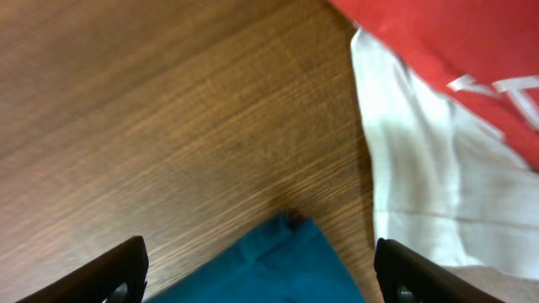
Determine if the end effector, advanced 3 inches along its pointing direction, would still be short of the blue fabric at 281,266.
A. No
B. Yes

A.

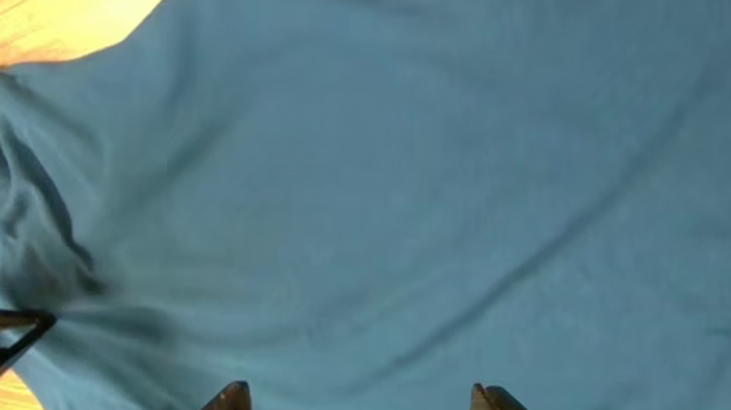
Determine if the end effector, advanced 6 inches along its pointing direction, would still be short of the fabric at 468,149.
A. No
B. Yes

B.

